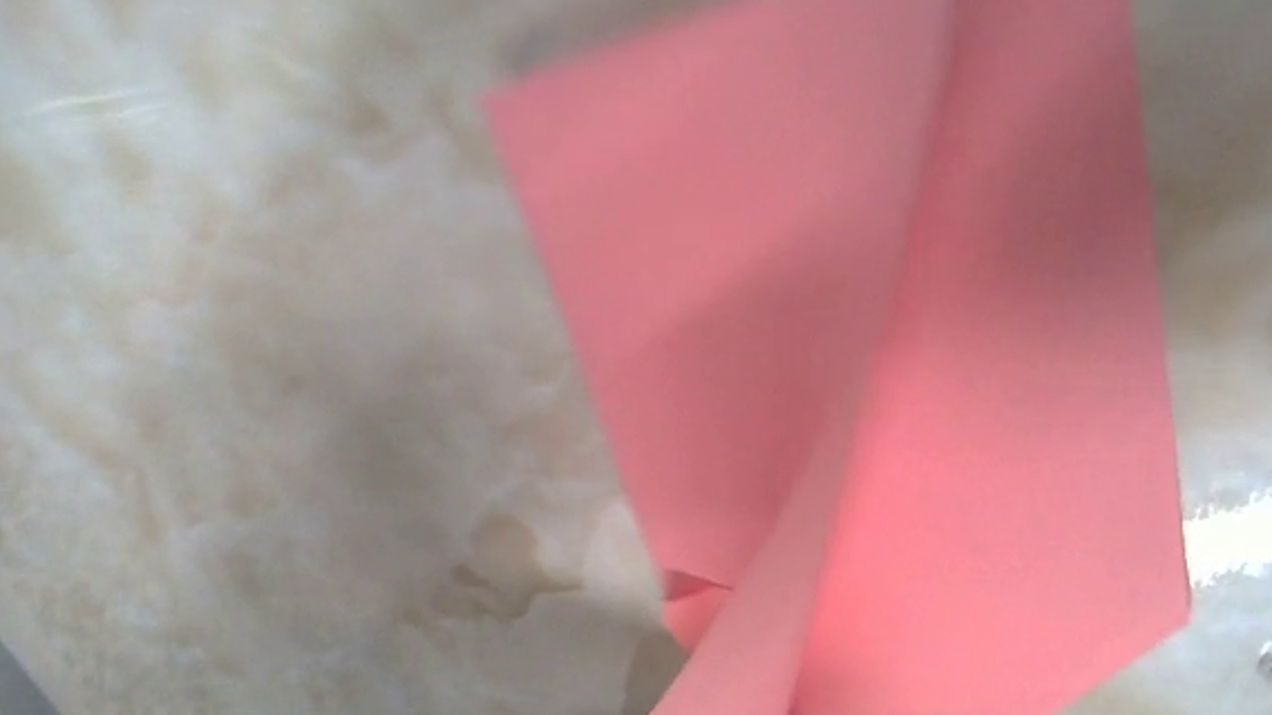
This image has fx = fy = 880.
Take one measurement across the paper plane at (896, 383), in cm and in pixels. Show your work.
Physical size ≈ 9.9 cm
Opposite edges: (612, 443), (1161, 328)
Apparent size = √((1161 − 612)² + (443 − 328)²) = 561 px
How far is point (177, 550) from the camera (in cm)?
33.6
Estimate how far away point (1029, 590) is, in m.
0.143
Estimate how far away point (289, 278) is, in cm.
21.6
